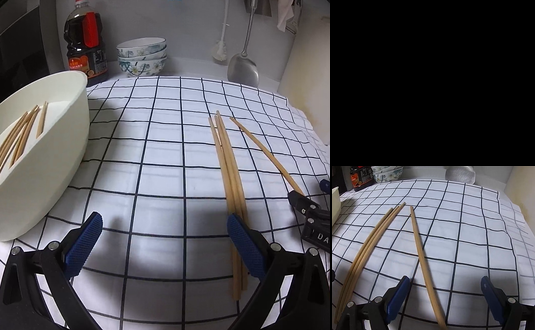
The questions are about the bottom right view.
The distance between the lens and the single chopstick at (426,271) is 5.0 inches.
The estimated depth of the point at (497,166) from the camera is 10.4 inches.
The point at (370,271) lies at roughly 5.0 inches from the camera.
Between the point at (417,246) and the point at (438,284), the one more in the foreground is the point at (438,284).
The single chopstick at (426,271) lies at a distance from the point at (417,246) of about 1.6 inches.
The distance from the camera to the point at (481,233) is 6.6 inches.
